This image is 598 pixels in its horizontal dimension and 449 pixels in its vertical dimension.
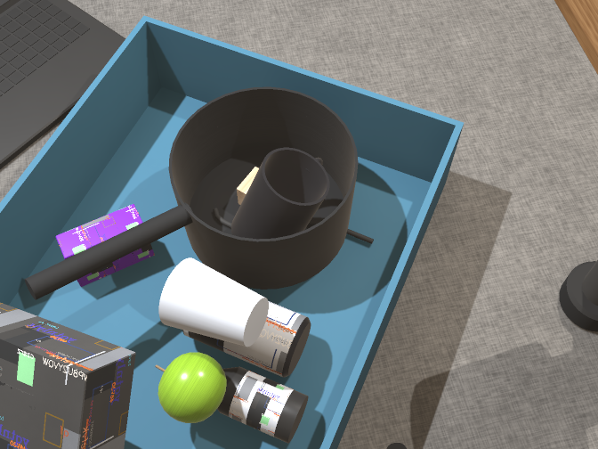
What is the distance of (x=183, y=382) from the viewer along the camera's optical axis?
67.6 centimetres

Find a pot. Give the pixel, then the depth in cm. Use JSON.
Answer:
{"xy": [214, 181], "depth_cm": 90.3}

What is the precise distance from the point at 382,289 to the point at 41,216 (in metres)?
0.39

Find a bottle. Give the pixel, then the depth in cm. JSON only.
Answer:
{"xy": [262, 404], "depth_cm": 71.7}

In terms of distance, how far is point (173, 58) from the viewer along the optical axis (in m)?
0.92

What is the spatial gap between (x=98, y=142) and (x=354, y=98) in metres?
0.31

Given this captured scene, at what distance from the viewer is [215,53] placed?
0.88 meters

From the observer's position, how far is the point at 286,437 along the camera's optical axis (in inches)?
28.21

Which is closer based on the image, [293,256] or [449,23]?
[293,256]

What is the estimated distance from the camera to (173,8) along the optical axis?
1064mm

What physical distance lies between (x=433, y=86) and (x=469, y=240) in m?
0.24

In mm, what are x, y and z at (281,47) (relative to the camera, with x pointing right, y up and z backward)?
(-24, 244, -1025)

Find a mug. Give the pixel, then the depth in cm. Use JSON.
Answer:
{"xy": [292, 184], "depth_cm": 82.3}

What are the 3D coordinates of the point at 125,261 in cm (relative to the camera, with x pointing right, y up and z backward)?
(-19.5, -4.2, -83.6)

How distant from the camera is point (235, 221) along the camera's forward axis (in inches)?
32.30

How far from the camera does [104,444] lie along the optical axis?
56.4cm

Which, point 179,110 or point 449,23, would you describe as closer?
point 179,110

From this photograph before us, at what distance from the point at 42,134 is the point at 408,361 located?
0.54 meters

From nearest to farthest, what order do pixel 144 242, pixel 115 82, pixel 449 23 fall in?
1. pixel 144 242
2. pixel 115 82
3. pixel 449 23

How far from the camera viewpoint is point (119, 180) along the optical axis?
0.91m
